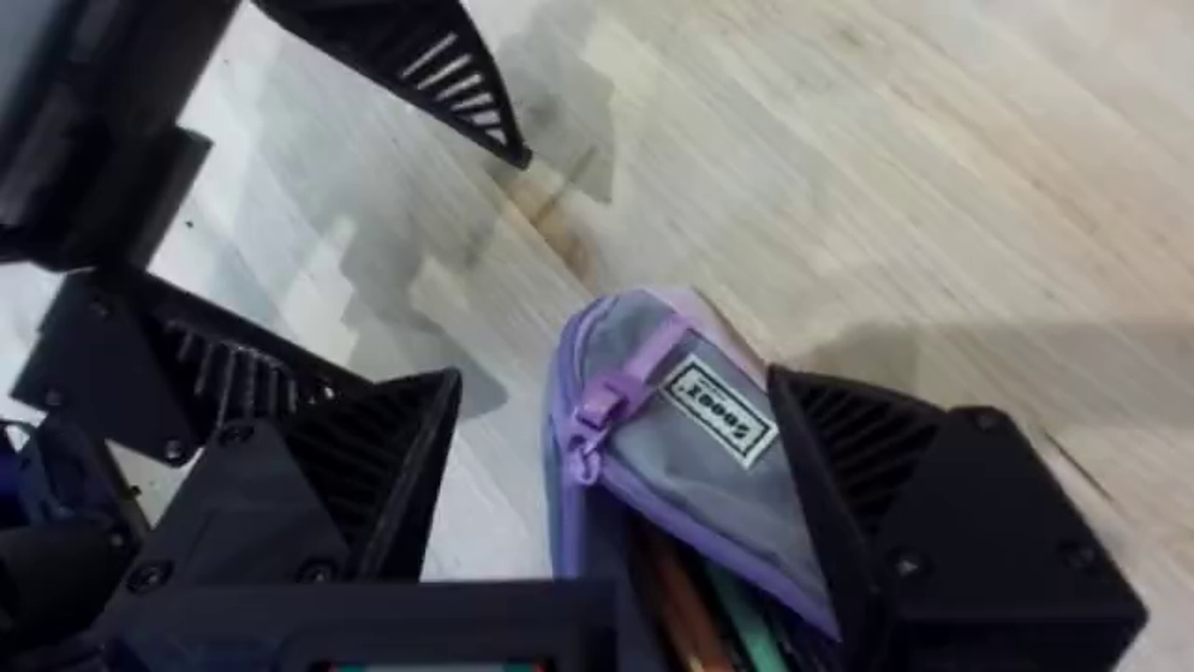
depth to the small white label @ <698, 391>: 225 mm
